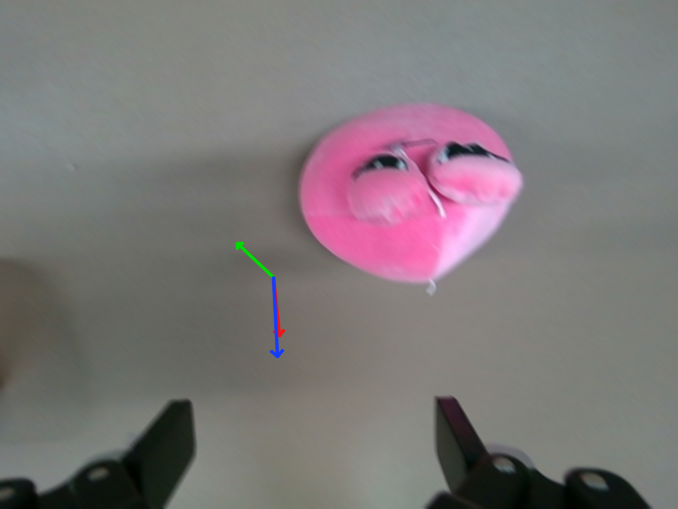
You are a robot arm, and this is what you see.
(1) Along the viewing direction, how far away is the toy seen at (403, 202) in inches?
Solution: 9.6
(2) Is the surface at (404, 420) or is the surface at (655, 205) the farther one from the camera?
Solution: surface at (404, 420)
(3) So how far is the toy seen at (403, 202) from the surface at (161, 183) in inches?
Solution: 11.8
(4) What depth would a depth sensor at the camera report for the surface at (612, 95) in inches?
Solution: 15.8
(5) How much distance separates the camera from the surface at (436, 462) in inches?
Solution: 21.7
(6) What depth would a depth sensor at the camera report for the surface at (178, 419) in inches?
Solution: 5.3
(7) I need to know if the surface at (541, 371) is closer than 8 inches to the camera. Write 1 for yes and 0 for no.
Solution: 0
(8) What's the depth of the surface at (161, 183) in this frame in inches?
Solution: 17.1
